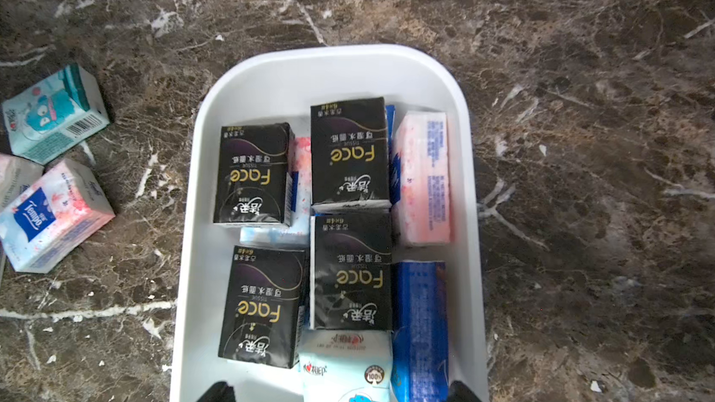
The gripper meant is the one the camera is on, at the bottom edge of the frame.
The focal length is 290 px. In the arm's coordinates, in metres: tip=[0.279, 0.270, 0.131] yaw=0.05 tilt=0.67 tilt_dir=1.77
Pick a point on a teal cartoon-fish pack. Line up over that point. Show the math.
Teal cartoon-fish pack: pixel (347, 400)
Going straight down, the gripper lands at: (349, 352)
Gap right in the image ≈ -0.001 m
Gap up in the image ≈ -0.024 m
Image right, in the arm's axes = (cos(yaw), sin(yaw)) = (cos(0.05), sin(0.05)) = (0.999, 0.050)
Image up, in the arm's axes = (-sin(yaw), cos(yaw)) = (-0.050, 0.999)
Move = gap right × image right + gap up × image up = -0.001 × (0.999, 0.050) + (-0.024) × (-0.050, 0.999) = (0.000, -0.024) m
Goal = tip + move = (0.279, 0.270) + (0.000, -0.024) = (0.279, 0.246) m
Length of the move = √(0.000² + (-0.024)²) = 0.024 m
Lined up before moving (within 0.02 m)? 0.024 ≥ 0.02, so no
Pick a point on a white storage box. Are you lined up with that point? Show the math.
White storage box: pixel (327, 61)
Going straight down, the gripper lands at: (349, 352)
Gap right in the image ≈ -0.012 m
Gap up in the image ≈ 0.163 m
Image right, in the arm's axes = (cos(yaw), sin(yaw)) = (cos(0.05), sin(0.05)) = (0.999, 0.050)
Image up, in the arm's axes = (-sin(yaw), cos(yaw)) = (-0.050, 0.999)
Move = gap right × image right + gap up × image up = -0.012 × (0.999, 0.050) + 0.163 × (-0.050, 0.999) = (-0.020, 0.162) m
Goal = tip + move = (0.279, 0.270) + (-0.020, 0.162) = (0.259, 0.432) m
Length of the move = √((-0.020)² + 0.162²) = 0.163 m
Lined up (within 0.02 m)? 0.163 ≥ 0.02, so no
